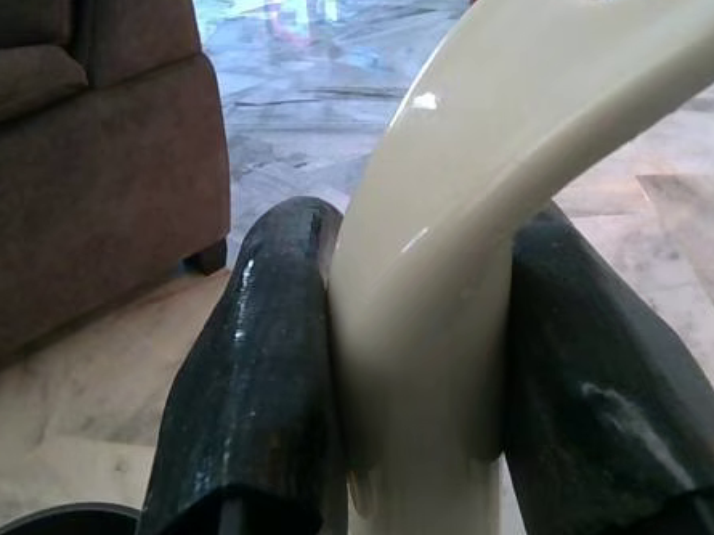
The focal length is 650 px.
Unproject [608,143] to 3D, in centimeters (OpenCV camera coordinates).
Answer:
(2.4, -1.2, 6.1)

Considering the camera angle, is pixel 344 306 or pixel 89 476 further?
pixel 89 476

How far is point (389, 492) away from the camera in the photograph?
0.257ft

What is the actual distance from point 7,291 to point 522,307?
99.8 centimetres

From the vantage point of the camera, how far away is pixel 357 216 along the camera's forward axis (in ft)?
0.23

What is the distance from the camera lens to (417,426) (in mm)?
70

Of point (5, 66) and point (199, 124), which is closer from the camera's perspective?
point (5, 66)

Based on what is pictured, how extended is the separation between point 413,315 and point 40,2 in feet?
3.09

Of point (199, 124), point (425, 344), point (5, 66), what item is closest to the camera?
point (425, 344)

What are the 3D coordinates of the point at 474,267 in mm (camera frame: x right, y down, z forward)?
(10, 0, 59)

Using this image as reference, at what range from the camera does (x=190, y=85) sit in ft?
3.15

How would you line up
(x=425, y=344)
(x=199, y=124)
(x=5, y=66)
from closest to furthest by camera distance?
1. (x=425, y=344)
2. (x=5, y=66)
3. (x=199, y=124)

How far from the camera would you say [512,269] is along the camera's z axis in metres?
0.07

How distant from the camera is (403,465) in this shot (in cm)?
7.5

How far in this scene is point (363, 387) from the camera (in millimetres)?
68

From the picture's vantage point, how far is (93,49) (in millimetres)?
868

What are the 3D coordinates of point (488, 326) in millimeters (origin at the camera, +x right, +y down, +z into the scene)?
(13, 6, 66)

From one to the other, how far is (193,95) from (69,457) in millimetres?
561

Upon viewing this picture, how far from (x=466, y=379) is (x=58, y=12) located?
0.95m

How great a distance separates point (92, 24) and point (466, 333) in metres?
0.94

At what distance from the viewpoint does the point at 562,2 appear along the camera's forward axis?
63 millimetres

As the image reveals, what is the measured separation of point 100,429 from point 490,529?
100.0 centimetres

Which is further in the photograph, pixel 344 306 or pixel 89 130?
pixel 89 130
